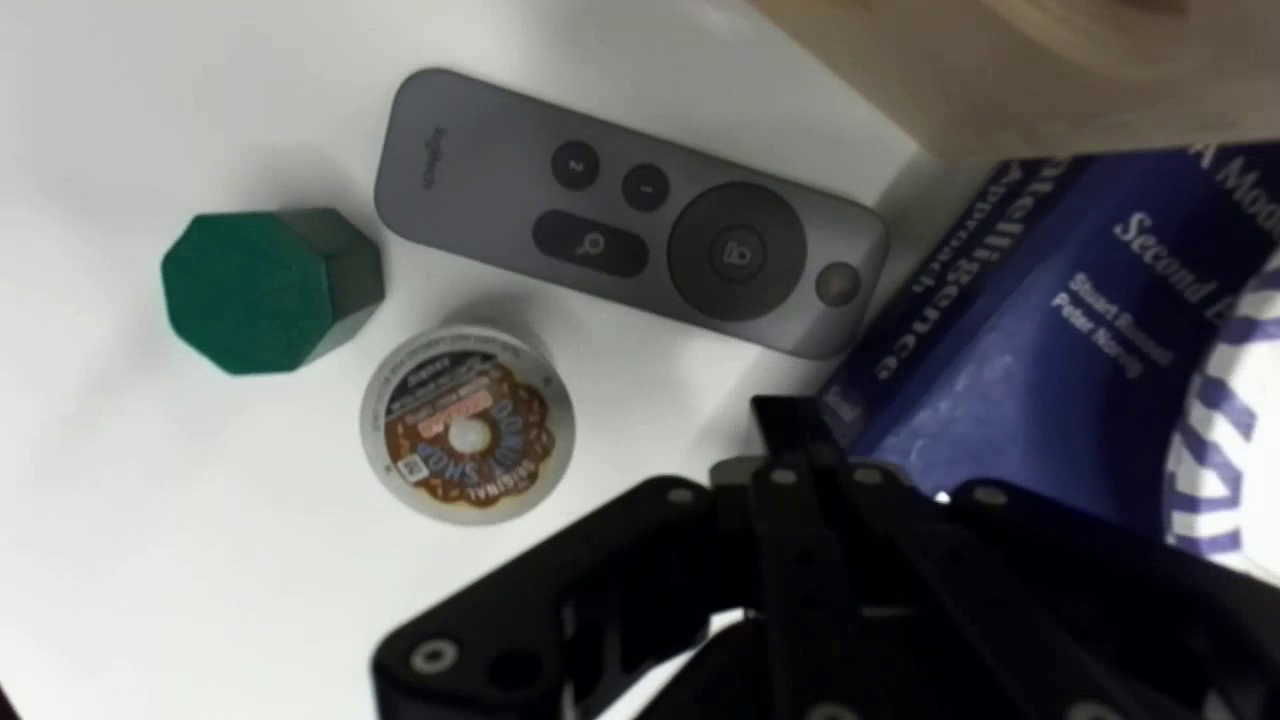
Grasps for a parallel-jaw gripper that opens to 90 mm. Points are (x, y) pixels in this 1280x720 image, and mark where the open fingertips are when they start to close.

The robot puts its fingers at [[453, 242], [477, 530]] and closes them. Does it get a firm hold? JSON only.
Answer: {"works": true}

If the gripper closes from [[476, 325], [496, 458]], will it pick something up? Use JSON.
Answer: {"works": false, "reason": "too_narrow"}

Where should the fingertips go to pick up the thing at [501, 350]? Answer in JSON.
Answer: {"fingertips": [[364, 330], [604, 454]]}

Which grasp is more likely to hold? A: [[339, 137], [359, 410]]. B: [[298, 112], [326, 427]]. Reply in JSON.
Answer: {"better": "B", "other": "blocked"}

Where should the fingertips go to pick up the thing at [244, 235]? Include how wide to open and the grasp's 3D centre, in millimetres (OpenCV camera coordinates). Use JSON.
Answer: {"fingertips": [[248, 164], [350, 383]], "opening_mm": 62, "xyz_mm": [-92, -23, 196]}

